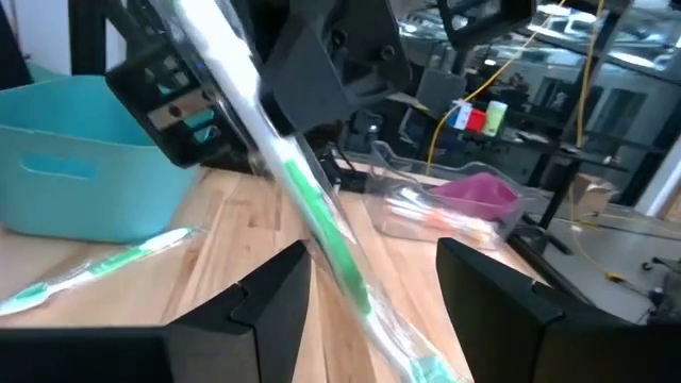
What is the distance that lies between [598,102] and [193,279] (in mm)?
4964

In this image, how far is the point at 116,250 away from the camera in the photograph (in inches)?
14.00

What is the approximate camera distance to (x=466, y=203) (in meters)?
0.546

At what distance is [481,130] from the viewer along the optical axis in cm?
232.0

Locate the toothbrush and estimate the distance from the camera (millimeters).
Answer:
[320, 228], 96 millimeters

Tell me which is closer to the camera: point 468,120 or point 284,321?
point 284,321

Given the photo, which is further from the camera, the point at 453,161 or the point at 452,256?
the point at 453,161

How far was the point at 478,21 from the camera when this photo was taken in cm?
14.7

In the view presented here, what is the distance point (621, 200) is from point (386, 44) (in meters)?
5.900

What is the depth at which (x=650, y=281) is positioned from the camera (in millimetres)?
2740

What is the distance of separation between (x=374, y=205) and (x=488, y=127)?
201.1cm

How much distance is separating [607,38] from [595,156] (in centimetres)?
167.0

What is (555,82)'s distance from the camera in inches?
141.94

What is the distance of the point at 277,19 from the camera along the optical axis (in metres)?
0.145

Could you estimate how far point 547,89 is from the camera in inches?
142.72

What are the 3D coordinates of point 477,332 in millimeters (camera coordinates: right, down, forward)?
(30, 33, 81)

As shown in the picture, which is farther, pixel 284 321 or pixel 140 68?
pixel 140 68

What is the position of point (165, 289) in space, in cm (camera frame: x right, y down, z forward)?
(-17.4, 9.4, 32.6)
